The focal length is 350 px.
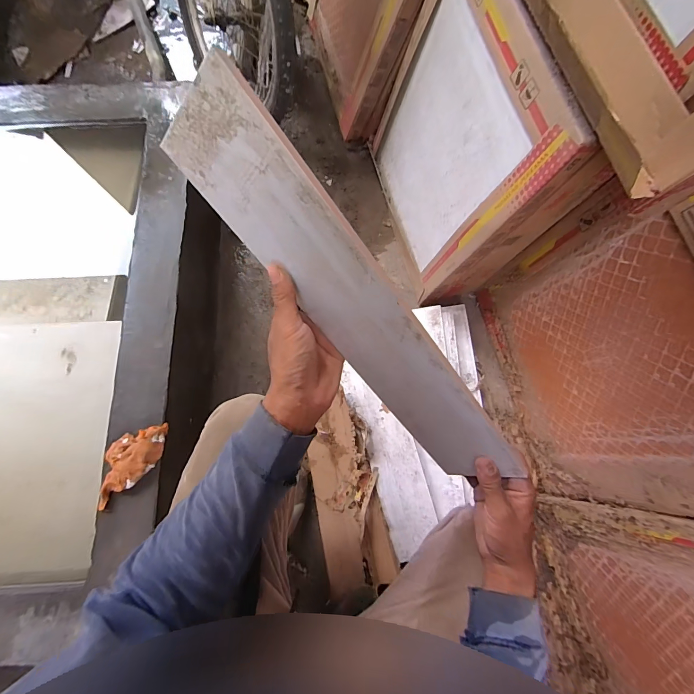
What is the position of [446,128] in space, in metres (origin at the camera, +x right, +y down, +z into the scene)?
(0.201, -0.441, 0.697)

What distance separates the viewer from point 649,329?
53.0cm

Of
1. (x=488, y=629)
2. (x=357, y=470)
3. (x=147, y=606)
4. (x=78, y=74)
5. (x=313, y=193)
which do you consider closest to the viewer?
(x=313, y=193)

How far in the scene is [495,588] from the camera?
1.351 ft

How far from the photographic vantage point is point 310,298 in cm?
35.7

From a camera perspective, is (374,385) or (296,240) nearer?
(296,240)

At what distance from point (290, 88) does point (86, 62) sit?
2.929ft

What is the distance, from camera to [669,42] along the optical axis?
1.346ft

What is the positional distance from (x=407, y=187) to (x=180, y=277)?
1.919 ft

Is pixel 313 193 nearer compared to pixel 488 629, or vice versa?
pixel 313 193

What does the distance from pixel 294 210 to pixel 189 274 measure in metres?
0.588

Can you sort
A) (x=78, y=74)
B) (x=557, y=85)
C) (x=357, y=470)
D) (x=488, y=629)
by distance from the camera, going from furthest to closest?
(x=78, y=74) → (x=357, y=470) → (x=557, y=85) → (x=488, y=629)

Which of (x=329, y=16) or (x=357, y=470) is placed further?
(x=329, y=16)

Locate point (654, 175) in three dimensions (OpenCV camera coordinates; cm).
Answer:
(37.8, -21.1, 42.4)

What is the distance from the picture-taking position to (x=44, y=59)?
1163 millimetres

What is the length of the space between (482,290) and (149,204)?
2.692ft

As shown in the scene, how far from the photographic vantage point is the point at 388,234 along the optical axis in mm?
1019

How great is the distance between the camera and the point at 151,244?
769 millimetres

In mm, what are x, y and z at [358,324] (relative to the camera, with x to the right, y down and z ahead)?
(12, -23, 353)

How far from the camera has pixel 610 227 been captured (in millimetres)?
555

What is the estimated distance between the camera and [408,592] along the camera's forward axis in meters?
0.484

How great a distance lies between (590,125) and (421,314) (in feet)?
1.652

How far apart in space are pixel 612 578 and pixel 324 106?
1.399 m
